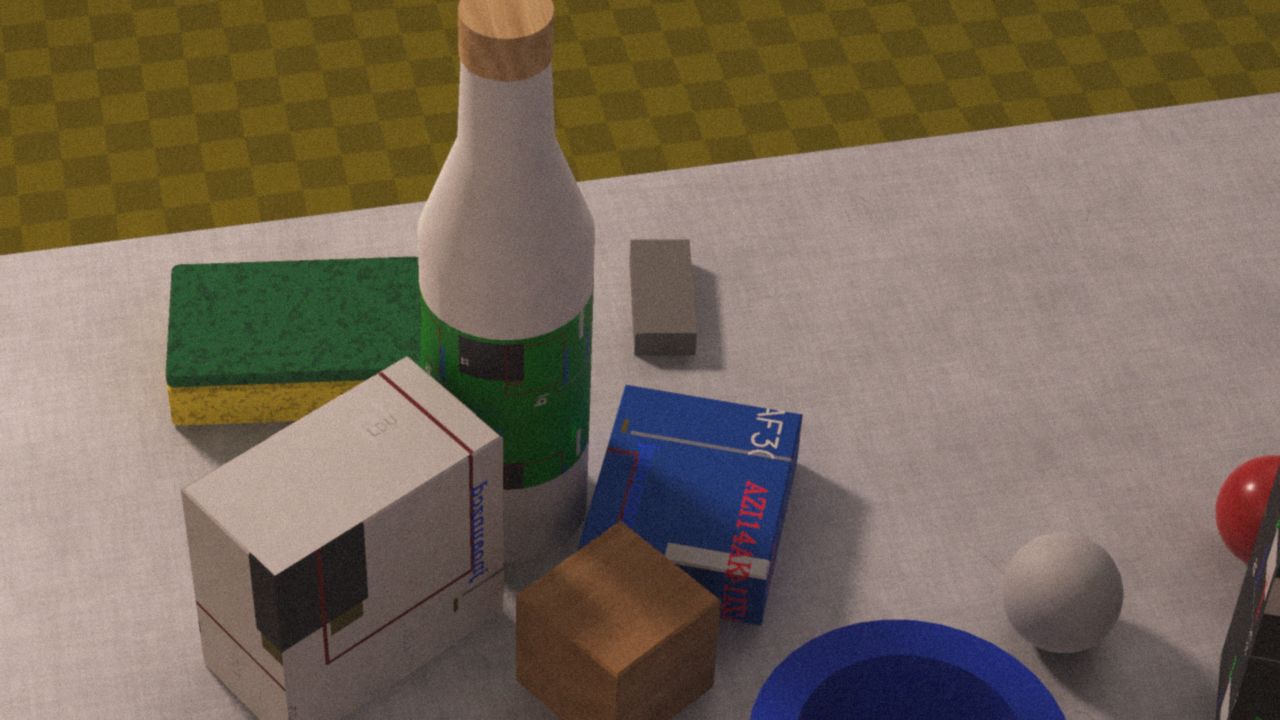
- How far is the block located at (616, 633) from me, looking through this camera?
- About 0.873 metres.
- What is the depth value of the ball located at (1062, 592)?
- About 0.908 metres.
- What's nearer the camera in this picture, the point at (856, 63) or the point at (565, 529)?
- The point at (565, 529).
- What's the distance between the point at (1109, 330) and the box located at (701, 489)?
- About 0.207 metres.
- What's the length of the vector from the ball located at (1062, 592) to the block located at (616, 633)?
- About 0.159 metres.
